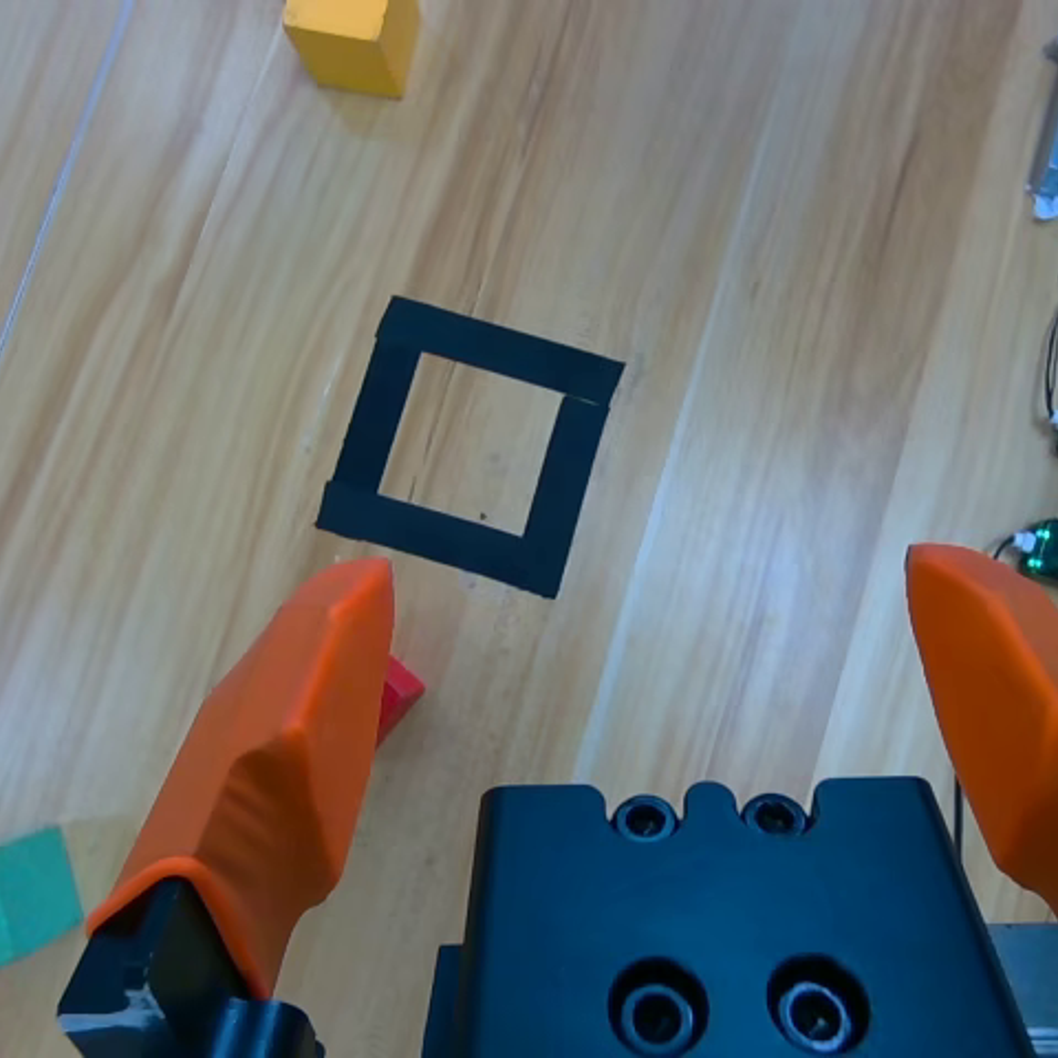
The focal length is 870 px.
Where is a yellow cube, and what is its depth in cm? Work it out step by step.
Position in the image: (353, 42)
Edge pixels: (296, 50), (415, 50)
Span in the image = 415 − 296 = 119 px
True span ≈ 4.9 cm
Depth = focal length × true span ÷ span in the image = 870 × 4.9 ÷ 119 = 35.8 cm
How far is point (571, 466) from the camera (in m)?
0.357
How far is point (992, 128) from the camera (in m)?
0.368
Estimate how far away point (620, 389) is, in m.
0.359
